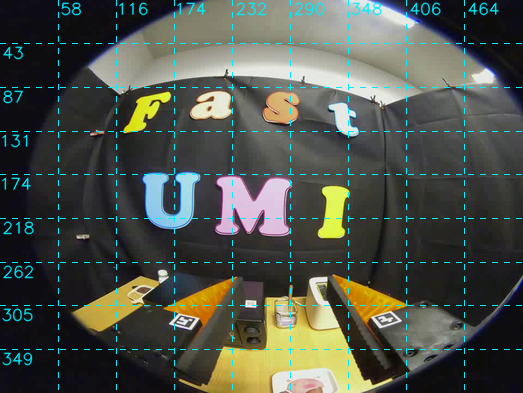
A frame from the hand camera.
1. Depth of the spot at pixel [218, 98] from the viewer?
888 millimeters.
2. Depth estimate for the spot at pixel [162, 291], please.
It's 403 millimeters away.
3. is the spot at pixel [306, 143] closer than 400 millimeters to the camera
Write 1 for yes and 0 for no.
0
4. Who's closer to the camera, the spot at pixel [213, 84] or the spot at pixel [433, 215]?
The spot at pixel [433, 215] is closer to the camera.
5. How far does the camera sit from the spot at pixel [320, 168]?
894 millimeters, roughly.
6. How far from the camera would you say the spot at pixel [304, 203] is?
Looks like 875 millimeters.
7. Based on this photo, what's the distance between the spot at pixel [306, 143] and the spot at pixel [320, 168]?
My estimate is 176 millimeters.
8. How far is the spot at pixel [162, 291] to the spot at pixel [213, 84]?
approx 1221 millimeters
